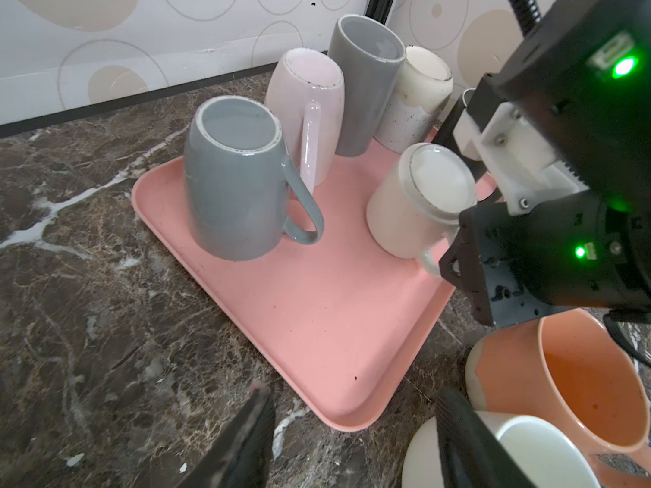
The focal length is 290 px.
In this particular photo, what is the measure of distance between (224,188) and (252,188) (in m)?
0.02

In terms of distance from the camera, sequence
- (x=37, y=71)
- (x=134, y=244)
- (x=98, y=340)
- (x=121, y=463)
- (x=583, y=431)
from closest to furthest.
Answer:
(x=583, y=431), (x=121, y=463), (x=98, y=340), (x=134, y=244), (x=37, y=71)

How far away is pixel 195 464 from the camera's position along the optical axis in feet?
0.62

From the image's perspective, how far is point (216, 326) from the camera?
0.23 m

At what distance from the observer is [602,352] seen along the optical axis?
0.674 feet

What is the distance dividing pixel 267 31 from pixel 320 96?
0.832 ft

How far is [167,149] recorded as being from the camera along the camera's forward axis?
11.89 inches

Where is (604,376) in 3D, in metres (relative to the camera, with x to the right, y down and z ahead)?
(0.217, 0.096, 0.204)

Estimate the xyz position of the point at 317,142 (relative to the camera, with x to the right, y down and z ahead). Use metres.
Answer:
(-0.005, -0.084, 0.258)

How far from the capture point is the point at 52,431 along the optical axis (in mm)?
186

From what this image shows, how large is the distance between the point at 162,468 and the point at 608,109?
26.1cm

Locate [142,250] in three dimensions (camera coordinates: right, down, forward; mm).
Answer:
(-143, 5, 248)

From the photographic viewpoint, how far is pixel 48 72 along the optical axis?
29.8 cm

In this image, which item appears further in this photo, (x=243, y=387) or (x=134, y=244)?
(x=134, y=244)

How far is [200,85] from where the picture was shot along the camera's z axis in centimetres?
36.8

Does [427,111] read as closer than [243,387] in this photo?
No

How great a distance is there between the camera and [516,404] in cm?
19.3

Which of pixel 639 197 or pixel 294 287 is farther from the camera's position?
pixel 294 287

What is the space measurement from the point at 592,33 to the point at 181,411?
0.26 m

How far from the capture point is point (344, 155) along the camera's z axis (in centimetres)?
35.7

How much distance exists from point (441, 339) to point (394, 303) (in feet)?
0.18

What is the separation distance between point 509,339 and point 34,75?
18.21 inches

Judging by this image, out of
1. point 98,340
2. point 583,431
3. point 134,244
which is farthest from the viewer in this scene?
point 134,244
